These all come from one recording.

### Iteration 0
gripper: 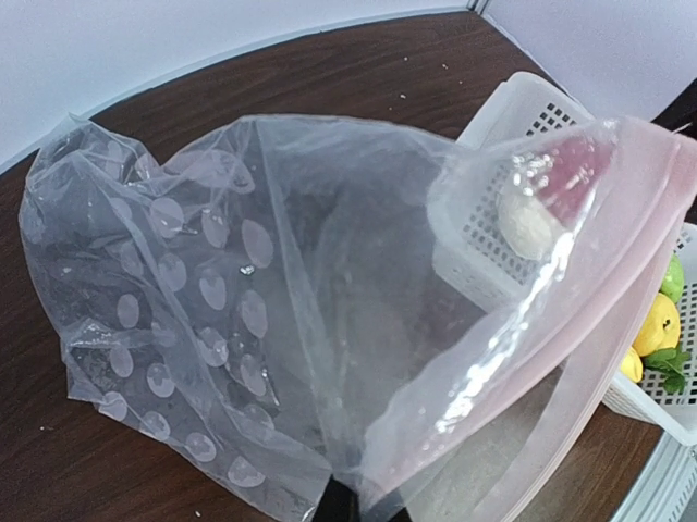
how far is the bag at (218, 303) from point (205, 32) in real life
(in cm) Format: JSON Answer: {"estimate_cm": 33.8}
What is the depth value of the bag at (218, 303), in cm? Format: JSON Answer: {"estimate_cm": 28.6}
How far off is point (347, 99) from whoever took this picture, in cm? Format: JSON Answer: {"estimate_cm": 39.2}

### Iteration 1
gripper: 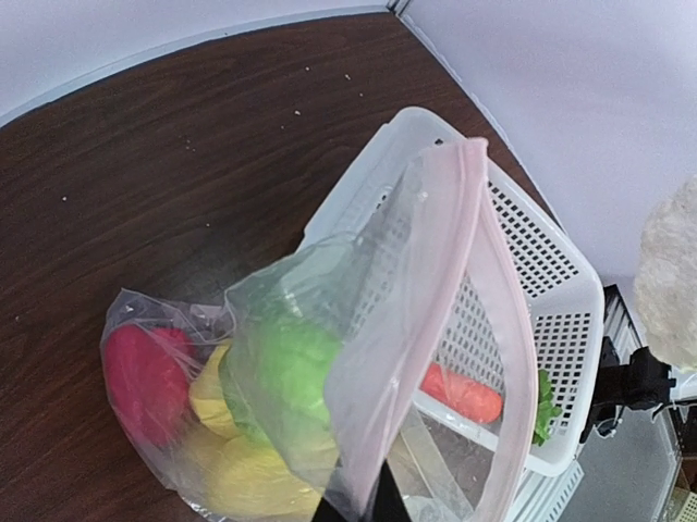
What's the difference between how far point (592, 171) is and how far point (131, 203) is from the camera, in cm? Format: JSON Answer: {"estimate_cm": 22.1}
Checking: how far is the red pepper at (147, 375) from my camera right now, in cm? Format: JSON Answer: {"estimate_cm": 22.7}
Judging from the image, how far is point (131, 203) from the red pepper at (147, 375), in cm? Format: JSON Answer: {"estimate_cm": 17.3}
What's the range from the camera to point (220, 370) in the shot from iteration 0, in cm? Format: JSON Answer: {"estimate_cm": 26.6}
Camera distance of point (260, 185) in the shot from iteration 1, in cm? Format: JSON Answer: {"estimate_cm": 36.6}
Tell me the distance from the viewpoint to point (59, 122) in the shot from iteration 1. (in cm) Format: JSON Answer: {"estimate_cm": 28.5}
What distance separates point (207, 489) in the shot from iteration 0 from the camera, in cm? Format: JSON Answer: {"estimate_cm": 22.9}
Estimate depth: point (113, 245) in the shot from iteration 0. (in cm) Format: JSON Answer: {"estimate_cm": 28.5}
